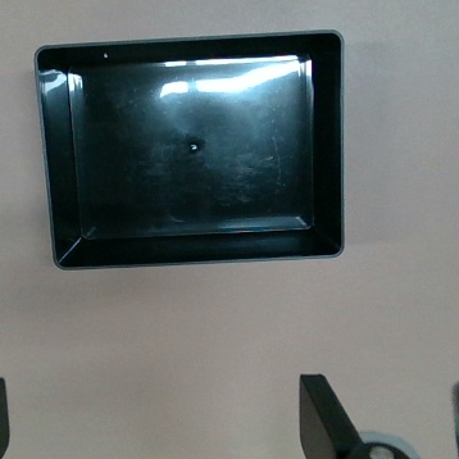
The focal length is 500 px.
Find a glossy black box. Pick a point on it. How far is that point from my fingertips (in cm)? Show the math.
Where the fingertips would meet: at (153, 383), depth ~ 16.4 cm
Glossy black box: at (192, 150), depth ~ 62.8 cm
Ahead = object depth - fingertip depth = 62.8 - 16.4 = 46.4 cm
Right of the fingertips ~ 1.9 cm
Down from the fingertips ~ -12.6 cm
Distance = sqrt(ahead**2 + right**2 + down**2) = sqrt(46.4**2 + 1.9**2 + (-12.6)**2) = 48.1 cm
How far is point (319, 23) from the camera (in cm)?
60.0
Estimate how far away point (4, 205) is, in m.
0.647
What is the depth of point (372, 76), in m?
0.609
